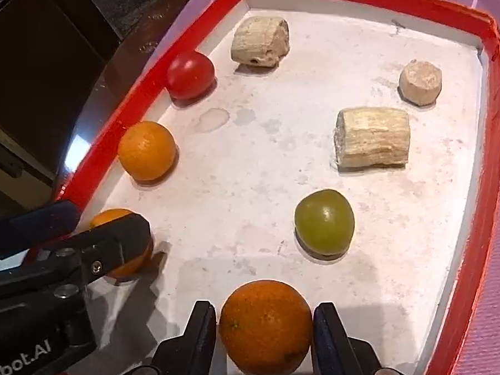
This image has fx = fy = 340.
Which way does the green round fruit at (x=323, y=216) slide in the picture if it's pulled toward the glossy tomato at (x=190, y=71), right or left? Answer in JSON.
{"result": "left"}
Were the photo printed and hung upside down on a wall, which of the green round fruit at (x=323, y=216) or the banana chunk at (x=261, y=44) would be seen nearer the ceiling? Answer in JSON.
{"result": "the green round fruit"}
Treated as a south-up map, would the banana chunk lie to the south of the green round fruit at (x=323, y=216)? Answer in JSON.
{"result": "yes"}
If the image were flipped left-to-right, on which side of the green round fruit at (x=323, y=216) would the glossy tomato at (x=190, y=71) be, left or right? Answer in JSON.
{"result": "right"}
